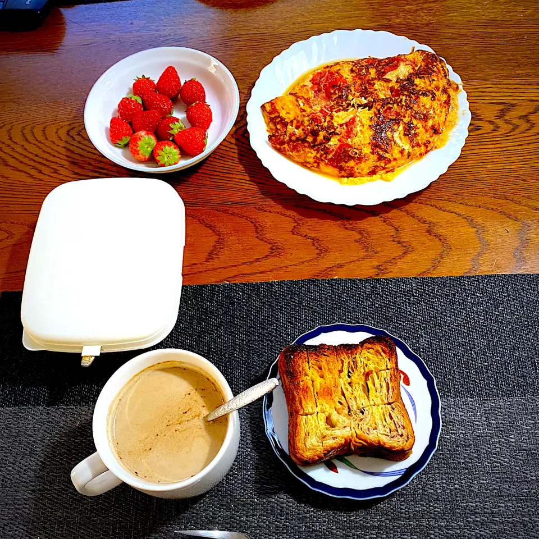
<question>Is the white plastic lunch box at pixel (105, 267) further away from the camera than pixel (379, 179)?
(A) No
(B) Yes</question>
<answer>(A) No</answer>
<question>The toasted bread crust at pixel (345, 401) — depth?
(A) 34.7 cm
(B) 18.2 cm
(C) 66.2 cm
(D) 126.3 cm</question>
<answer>(C) 66.2 cm</answer>
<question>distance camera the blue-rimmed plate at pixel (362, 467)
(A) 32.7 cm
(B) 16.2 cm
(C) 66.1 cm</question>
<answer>(C) 66.1 cm</answer>
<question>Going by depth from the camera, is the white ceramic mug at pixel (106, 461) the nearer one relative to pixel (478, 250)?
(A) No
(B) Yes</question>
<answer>(B) Yes</answer>
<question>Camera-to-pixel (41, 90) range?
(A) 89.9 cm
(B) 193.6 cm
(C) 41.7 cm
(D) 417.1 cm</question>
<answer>(A) 89.9 cm</answer>
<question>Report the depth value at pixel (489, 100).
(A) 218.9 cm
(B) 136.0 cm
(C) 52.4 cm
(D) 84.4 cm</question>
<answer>(D) 84.4 cm</answer>
